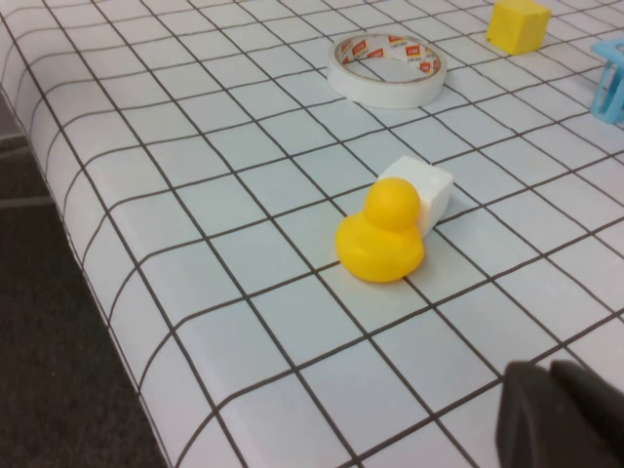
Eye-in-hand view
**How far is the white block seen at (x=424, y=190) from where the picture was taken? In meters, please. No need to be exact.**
0.31 meters.

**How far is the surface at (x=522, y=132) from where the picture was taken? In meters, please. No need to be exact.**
0.42 meters.

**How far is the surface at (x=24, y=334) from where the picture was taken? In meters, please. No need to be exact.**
0.98 meters.

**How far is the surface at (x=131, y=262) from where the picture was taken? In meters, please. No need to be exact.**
0.30 meters.

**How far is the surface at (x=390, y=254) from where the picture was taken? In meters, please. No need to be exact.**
0.29 meters.

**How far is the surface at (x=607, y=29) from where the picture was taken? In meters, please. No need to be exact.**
0.55 meters.

